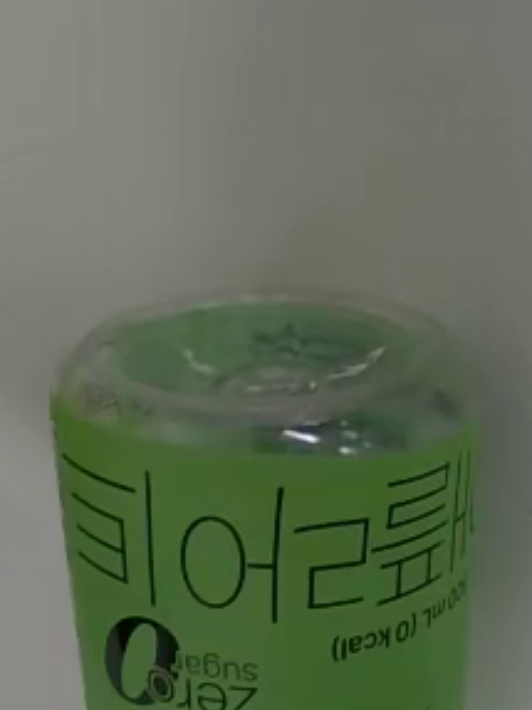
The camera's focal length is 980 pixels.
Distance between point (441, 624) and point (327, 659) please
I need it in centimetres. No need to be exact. 2 cm.
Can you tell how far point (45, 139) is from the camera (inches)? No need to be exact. 7 in.
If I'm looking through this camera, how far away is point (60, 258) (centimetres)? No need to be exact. 19 cm.
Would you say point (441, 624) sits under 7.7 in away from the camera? Yes.
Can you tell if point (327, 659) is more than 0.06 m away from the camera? Yes.
